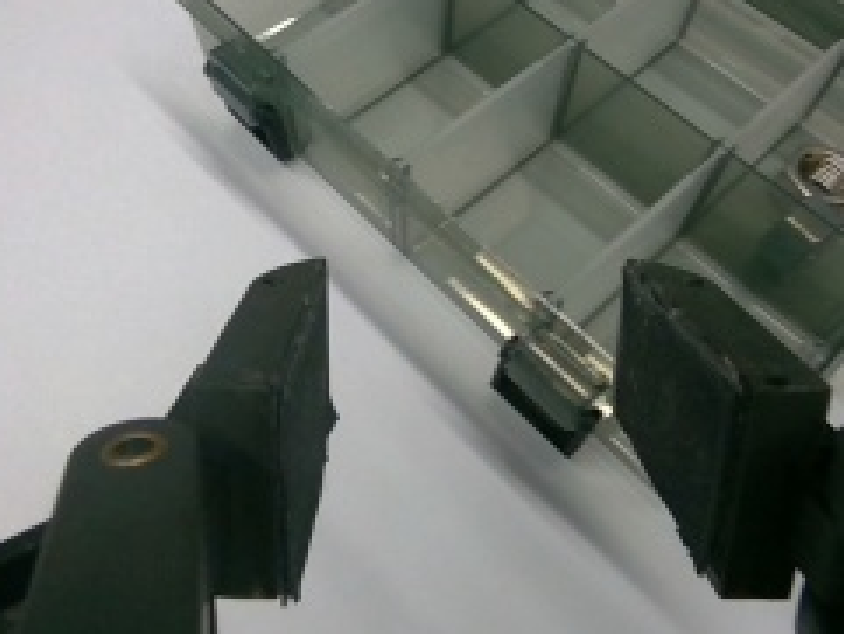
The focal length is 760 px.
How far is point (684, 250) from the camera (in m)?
0.215
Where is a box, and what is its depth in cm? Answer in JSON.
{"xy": [407, 229], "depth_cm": 19.7}
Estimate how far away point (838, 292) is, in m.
0.183
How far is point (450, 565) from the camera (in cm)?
17.5
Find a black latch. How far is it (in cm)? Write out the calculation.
Location: (541, 383)
Edges: (500, 350), (587, 436)
Span in the image = √((587 − 500)² + (436 − 350)²) = 122 px
Physical span ≈ 2.7 cm
Depth = focal length × physical span ÷ span in the image = 760 × 2.7 ÷ 122 = 16.8 cm
